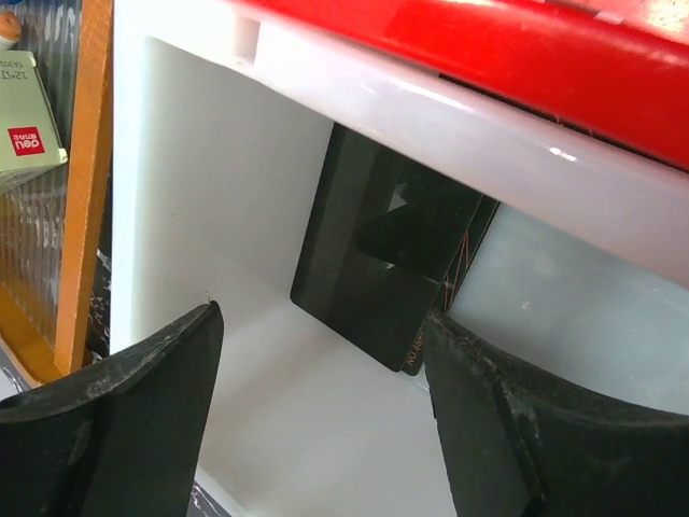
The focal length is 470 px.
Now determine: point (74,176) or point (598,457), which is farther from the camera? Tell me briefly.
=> Of point (74,176) and point (598,457), the more remote from the camera is point (74,176).
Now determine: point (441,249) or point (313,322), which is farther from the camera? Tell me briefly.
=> Of point (441,249) and point (313,322), the more remote from the camera is point (313,322).
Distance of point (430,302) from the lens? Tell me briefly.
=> Along the camera's viewing axis, point (430,302) is 15.7 cm out.
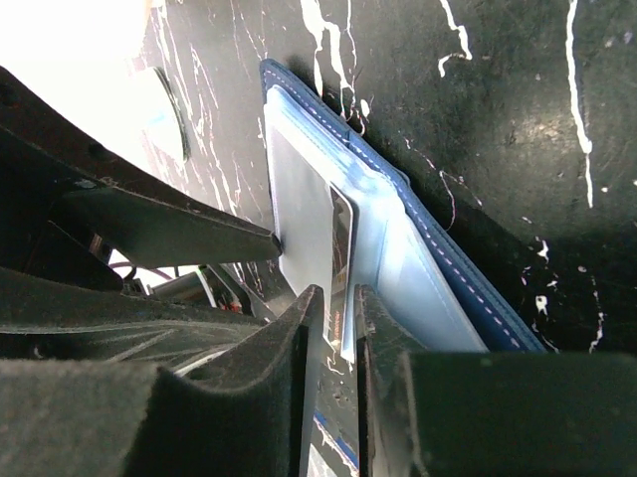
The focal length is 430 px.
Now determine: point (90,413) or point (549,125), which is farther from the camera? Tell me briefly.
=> Of point (90,413) and point (549,125), the more remote from the camera is point (549,125).
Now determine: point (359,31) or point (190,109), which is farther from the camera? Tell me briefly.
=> Of point (359,31) and point (190,109), the more remote from the camera is point (190,109).
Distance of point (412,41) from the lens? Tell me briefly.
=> Along the camera's viewing axis, point (412,41) is 10.1 cm out.
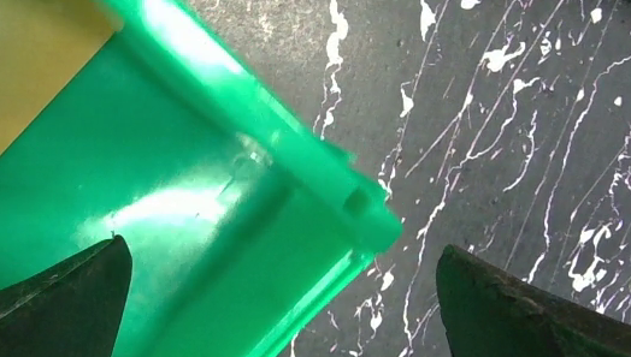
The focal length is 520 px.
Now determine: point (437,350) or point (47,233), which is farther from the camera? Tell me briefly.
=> Of point (437,350) and point (47,233), the more remote from the camera is point (437,350).
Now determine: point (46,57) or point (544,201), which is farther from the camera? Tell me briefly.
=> Of point (46,57) and point (544,201), the more remote from the camera is point (544,201).
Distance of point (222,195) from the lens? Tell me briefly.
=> Along the camera's viewing axis, point (222,195) is 19.6 cm out.
